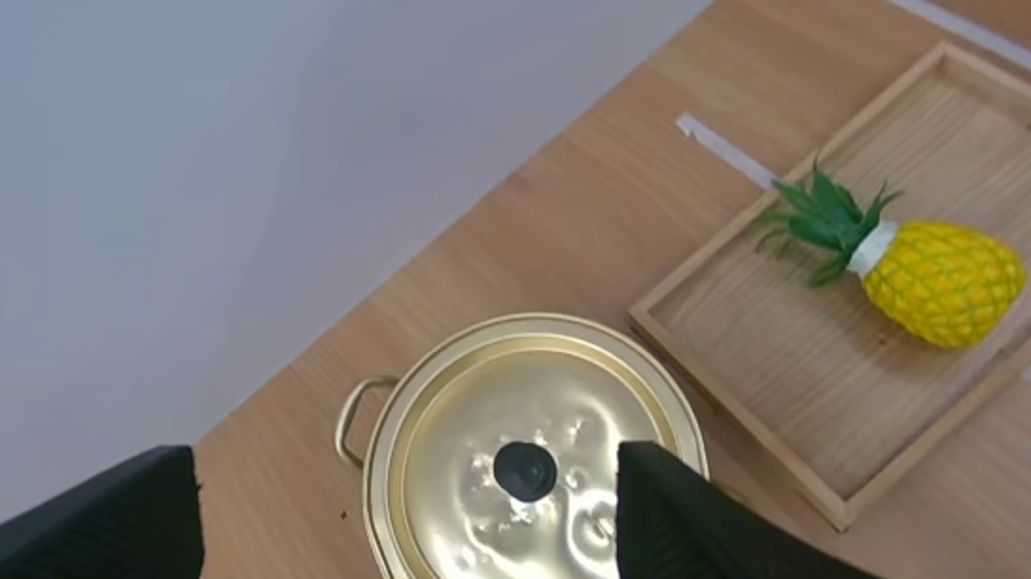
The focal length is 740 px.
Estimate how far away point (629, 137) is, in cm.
51.8
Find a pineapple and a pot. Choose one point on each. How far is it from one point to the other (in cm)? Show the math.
Pineapple: pixel (935, 279), depth ≈ 35.5 cm
Pot: pixel (519, 491), depth ≈ 33.4 cm
Difference across the image ≈ 22.5 cm
Depth difference = 35.5 − 33.4 = 2.1 cm
Distance = √(difference across the image² + depth difference²) = √(22.5² + 2.1²) = 22.6 cm
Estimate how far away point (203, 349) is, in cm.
45.6
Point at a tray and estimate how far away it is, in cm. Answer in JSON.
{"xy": [755, 337], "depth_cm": 42.4}
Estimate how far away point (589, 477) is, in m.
0.351
